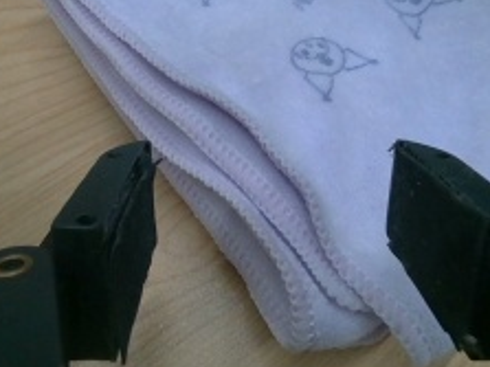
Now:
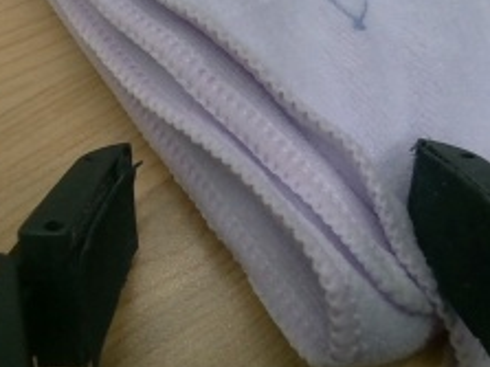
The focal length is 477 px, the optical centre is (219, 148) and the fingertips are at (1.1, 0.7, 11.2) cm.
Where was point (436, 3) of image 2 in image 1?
[384, 81]
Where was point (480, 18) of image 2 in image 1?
[420, 90]
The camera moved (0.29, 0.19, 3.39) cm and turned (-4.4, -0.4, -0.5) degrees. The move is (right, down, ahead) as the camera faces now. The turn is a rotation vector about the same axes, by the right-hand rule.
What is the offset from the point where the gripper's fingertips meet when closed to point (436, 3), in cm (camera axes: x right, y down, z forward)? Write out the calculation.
Same point in image 1: (384, 81)
Lens distortion: small
Without the rotation = (384, 81) rotated by (4.4, 0.4, 0.5) degrees = (391, 44)
Disparity in x = 391 - 436 = -45 px
Pixels from centre = 391 - 219 = 172 px
Depth = (focal length * move right - pixels from centre * move ahead) / disparity = (477 * 0.29 - 172 * 3.39) / (-45) = (138.33 - 583.08) / (-45) = -444.75 / (-45) = 9.9 cm
Right of the camera = (x - centre x) * depth / focal length = (436 - 219) * 9.9 / 477 = 4.5 cm
Down from the camera = (y - centre y) * depth / focal length = (3 - 148) * 9.9 / 477 = -3.0 cm
From the fingertips = (right, down, depth) - fingertips = (4.5, -3.0, 9.9) - (1.1, 0.7, 11.2) = (3.4, -3.7, -1.3) cm
Between the fingers? no
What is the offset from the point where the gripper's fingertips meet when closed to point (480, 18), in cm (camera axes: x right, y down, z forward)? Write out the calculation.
Same point in image 1: (420, 90)
Lens distortion: small
Without the rotation = (420, 90) rotated by (4.4, 0.4, 0.5) degrees = (427, 54)
Disparity in x = 427 - 480 = -53 px
Pixels from centre = 427 - 219 = 208 px
Depth = (focal length * move right - pixels from centre * move ahead) / disparity = (477 * 0.29 - 208 * 3.39) / (-53) = (138.33 - 705.12) / (-53) = -566.79 / (-53) = 10.7 cm
Right of the camera = (x - centre x) * depth / focal length = (480 - 219) * 10.7 / 477 = 5.9 cm
Down from the camera = (y - centre y) * depth / focal length = (18 - 148) * 10.7 / 477 = -2.9 cm
From the fingertips = (right, down, depth) - fingertips = (5.9, -2.9, 10.7) - (1.1, 0.7, 11.2) = (4.8, -3.6, -0.5) cm
Between the fingers? no
